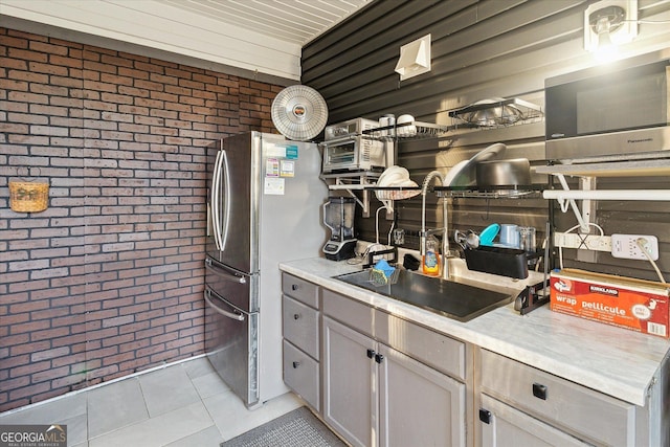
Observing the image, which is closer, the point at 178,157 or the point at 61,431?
the point at 61,431

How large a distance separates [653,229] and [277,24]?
3.12 meters

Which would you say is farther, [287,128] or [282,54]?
[282,54]

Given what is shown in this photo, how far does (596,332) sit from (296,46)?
11.4 ft

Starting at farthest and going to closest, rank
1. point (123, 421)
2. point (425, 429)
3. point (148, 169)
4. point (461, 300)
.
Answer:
1. point (148, 169)
2. point (123, 421)
3. point (461, 300)
4. point (425, 429)

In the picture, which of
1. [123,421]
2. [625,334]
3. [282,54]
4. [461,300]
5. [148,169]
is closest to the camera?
[625,334]

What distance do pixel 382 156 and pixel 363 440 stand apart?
1.77m

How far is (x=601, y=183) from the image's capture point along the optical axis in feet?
5.11

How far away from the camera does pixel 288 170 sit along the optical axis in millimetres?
2514

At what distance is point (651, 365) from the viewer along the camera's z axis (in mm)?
1009

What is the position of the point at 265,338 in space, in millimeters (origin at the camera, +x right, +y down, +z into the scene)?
(-501, 828, 2439)

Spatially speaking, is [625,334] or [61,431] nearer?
[625,334]

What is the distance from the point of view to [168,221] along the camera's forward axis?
295 cm

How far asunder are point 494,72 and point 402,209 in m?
1.05

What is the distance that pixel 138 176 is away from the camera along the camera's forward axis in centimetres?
280

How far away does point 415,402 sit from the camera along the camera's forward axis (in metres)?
1.53

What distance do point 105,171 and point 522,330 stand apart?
117 inches

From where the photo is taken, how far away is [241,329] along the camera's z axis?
245cm

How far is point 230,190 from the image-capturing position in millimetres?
2555

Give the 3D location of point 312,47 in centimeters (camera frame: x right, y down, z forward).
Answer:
(-23, -177, 341)

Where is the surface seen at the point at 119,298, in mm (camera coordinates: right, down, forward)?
(-1757, 616, 2770)

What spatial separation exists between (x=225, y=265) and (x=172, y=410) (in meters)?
1.07

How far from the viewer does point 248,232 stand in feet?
7.75
